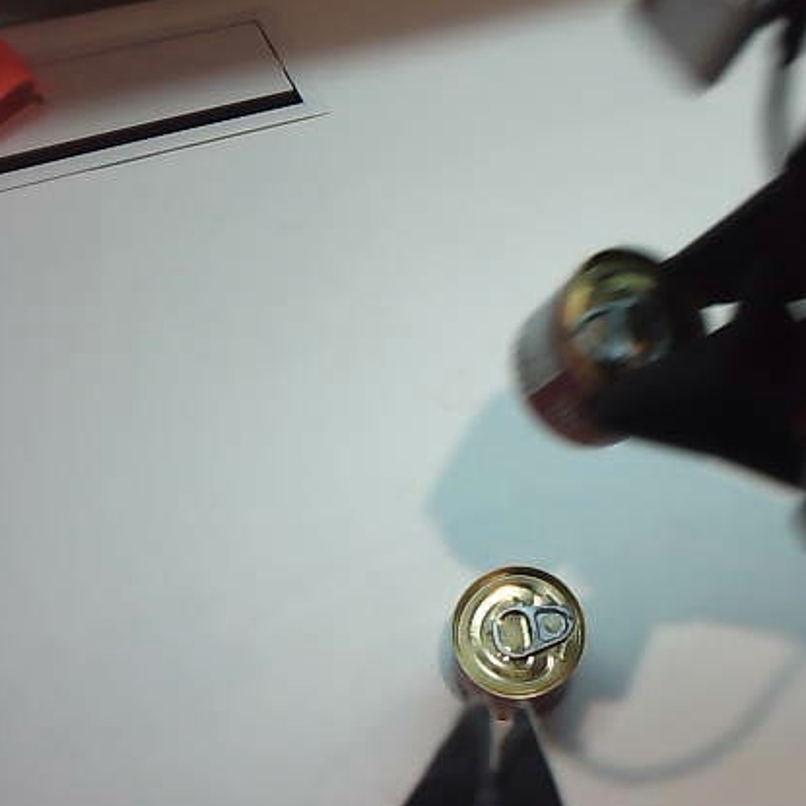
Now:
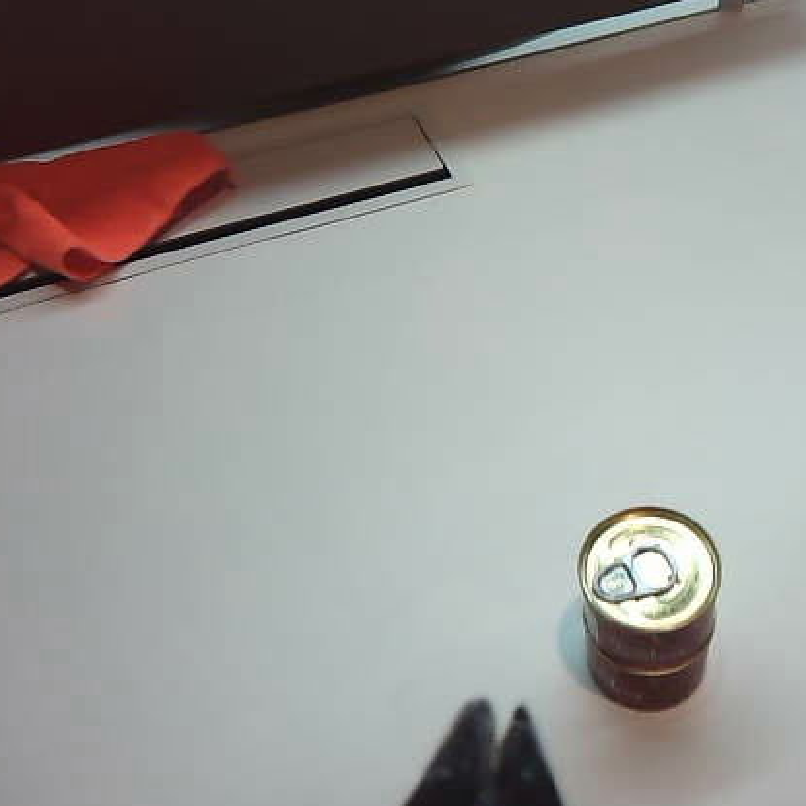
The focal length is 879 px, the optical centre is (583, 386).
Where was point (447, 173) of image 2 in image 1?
[298, 97]
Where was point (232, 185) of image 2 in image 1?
[40, 99]
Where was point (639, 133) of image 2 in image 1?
[513, 61]
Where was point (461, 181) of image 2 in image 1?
[315, 108]
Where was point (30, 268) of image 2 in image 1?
out of view
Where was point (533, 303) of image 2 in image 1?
[399, 262]
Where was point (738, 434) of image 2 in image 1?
hidden
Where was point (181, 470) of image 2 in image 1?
[0, 458]
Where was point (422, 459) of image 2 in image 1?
[281, 443]
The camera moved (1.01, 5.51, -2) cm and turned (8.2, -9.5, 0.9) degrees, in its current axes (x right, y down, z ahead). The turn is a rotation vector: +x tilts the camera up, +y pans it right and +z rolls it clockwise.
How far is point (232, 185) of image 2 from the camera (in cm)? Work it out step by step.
Same point in image 1: (40, 99)
Lens distortion: small
With the camera's turn undone = (40, 99) rotated by (-8.2, 9.5, -0.9) degrees = (235, 257)
Shift in y = 257 − 185 = 72 px
Pixels from centre = 257 − 386 = -129 px
Depth = (focal length × move down − pixels from centre × move ahead) / shift = (879 × 5.51 − (-129) × (-2)) / 72 = (4843.29 − 258) / 72 = 4585.29 / 72 = 63.7 cm
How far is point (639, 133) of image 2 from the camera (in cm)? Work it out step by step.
Same point in image 1: (513, 61)
Lens distortion: small
With the camera's turn undone = (513, 61) rotated by (-8.2, 9.5, -0.9) degrees = (655, 198)
Shift in y = 198 − 133 = 65 px
Pixels from centre = 198 − 386 = -188 px
Depth = (focal length × move down − pixels from centre × move ahead) / shift = (879 × 5.51 − (-188) × (-2)) / 65 = (4843.29 − 376) / 65 = 4467.29 / 65 = 68.7 cm
